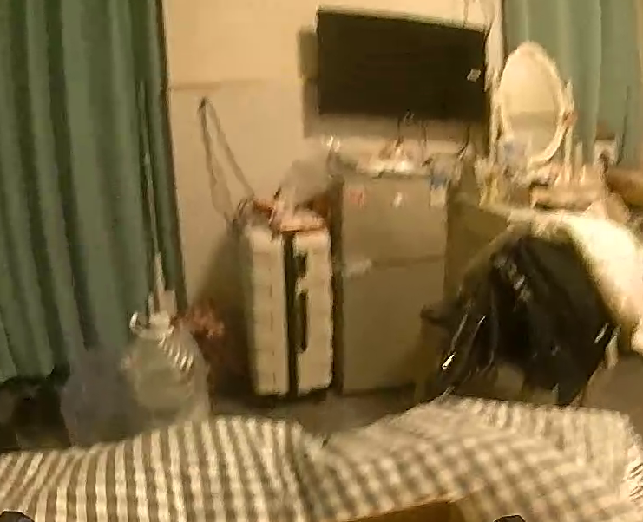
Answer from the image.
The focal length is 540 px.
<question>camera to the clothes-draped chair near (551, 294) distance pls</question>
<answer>Estimated at 1.160 metres.</answer>
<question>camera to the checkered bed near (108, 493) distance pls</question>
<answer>Estimated at 0.408 metres.</answer>
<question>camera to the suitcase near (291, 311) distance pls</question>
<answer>Estimated at 1.771 metres.</answer>
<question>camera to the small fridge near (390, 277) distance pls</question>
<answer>Estimated at 1.895 metres.</answer>
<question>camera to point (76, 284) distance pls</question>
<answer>Estimated at 2.020 metres.</answer>
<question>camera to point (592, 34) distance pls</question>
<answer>Estimated at 2.156 metres.</answer>
